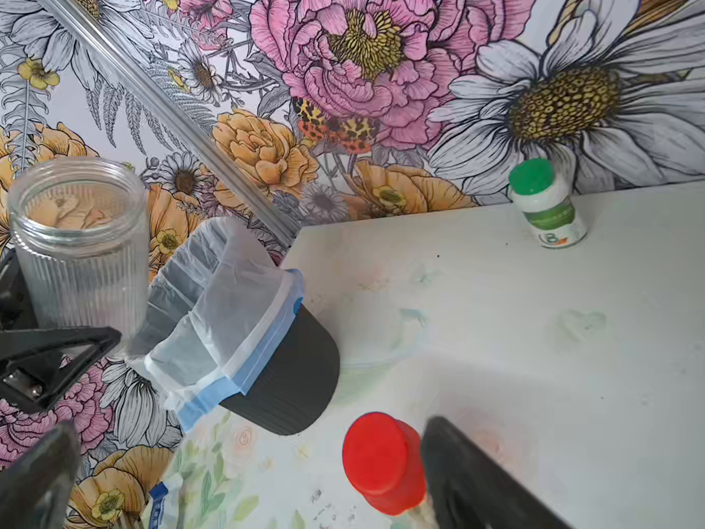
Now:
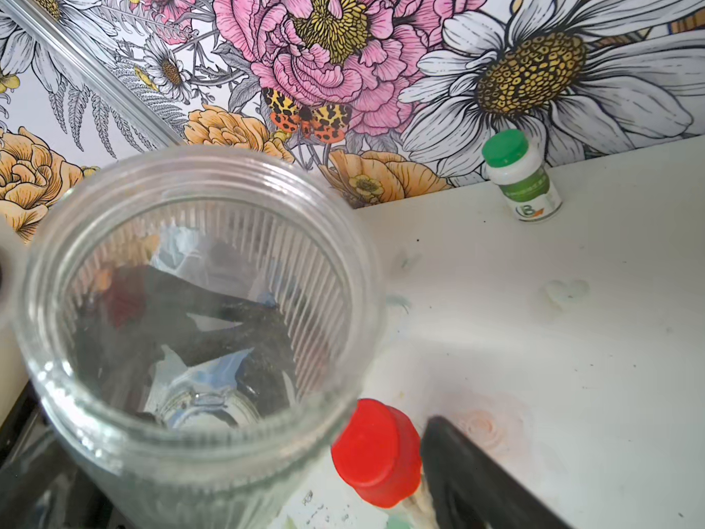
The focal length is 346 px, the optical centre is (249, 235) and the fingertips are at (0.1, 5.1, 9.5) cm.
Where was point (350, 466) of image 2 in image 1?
[360, 473]
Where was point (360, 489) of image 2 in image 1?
[369, 496]
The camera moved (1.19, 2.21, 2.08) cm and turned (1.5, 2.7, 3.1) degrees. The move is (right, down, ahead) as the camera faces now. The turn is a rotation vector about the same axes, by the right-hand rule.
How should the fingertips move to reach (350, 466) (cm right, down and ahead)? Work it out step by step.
In image 1: (360, 473)
Lens distortion: small, but non-square pixels can throw off triangulation
Depth by eye ~ 27.7 cm
Right of the camera ~ 8.1 cm
Down from the camera ~ 17.2 cm
Offset = (right, down, depth) - fingertips = (8.1, 17.2, 27.7) - (0.1, 5.1, 9.5) = (8.0, 12.1, 18.2) cm
Between the fingers? no
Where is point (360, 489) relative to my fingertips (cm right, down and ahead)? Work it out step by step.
In image 1: (369, 496)
Lens distortion: small, but non-square pixels can throw off triangulation
Depth by eye ~ 26.5 cm
Right of the camera ~ 8.6 cm
Down from the camera ~ 18.1 cm
Offset = (right, down, depth) - fingertips = (8.6, 18.1, 26.5) - (0.1, 5.1, 9.5) = (8.5, 13.0, 17.0) cm
Between the fingers? no
